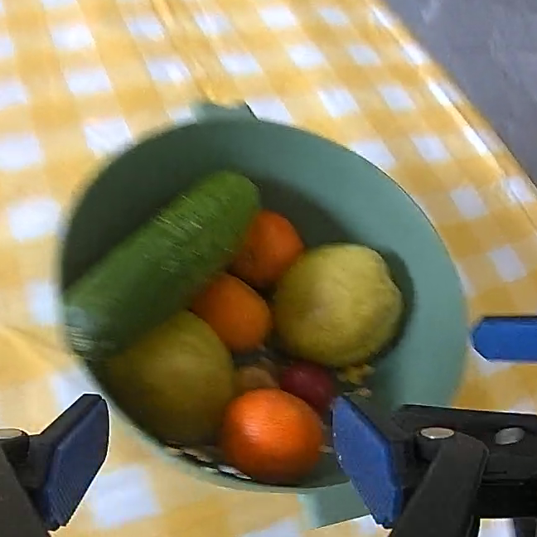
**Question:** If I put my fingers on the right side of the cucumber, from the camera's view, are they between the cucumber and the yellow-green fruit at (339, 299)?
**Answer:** yes

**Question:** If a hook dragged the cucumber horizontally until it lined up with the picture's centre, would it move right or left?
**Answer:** right

